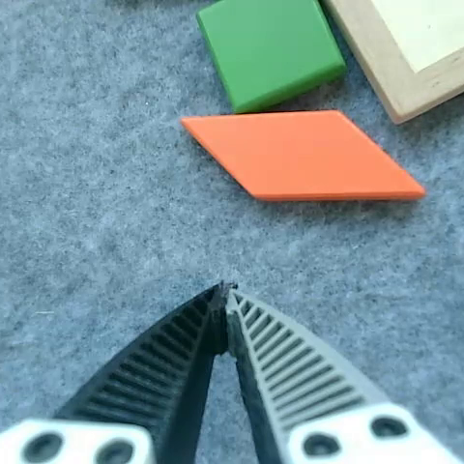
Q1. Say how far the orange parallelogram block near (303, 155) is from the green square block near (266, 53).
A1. 32 mm

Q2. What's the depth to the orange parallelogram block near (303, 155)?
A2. 125 mm

